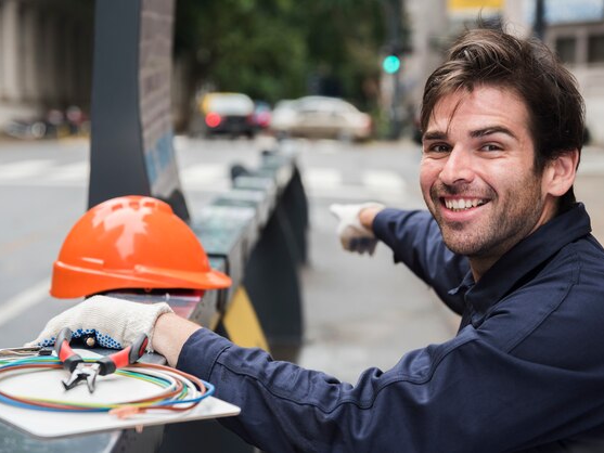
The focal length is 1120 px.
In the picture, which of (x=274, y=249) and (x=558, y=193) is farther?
(x=274, y=249)

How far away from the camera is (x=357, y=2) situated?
162 ft

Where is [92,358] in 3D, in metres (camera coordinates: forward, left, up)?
(2.06, 0.39, -0.24)

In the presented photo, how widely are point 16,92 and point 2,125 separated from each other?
143 inches

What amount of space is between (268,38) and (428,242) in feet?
160

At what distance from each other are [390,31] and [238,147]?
8203mm

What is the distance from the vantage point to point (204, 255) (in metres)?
3.06

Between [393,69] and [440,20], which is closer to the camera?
[393,69]

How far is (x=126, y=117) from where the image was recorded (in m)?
3.88

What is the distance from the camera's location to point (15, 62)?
44171 mm

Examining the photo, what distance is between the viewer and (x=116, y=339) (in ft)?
7.26

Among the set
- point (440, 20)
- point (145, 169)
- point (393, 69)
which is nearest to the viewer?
point (145, 169)

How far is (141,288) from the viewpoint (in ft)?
9.39

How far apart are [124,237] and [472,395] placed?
116 cm

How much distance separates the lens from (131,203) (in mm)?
2947

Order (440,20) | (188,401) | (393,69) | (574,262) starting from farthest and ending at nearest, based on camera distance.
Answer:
(440,20), (393,69), (574,262), (188,401)

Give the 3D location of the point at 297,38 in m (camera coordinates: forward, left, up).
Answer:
(53.12, 0.21, 8.94)

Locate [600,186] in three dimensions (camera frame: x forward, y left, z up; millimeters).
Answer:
(18695, -4982, 661)

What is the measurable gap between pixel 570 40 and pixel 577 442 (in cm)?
4006

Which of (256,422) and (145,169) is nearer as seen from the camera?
(256,422)

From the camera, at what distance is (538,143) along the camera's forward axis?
2.32m

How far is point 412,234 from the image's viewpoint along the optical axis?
3561 millimetres

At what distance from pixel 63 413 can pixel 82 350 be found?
1.46ft
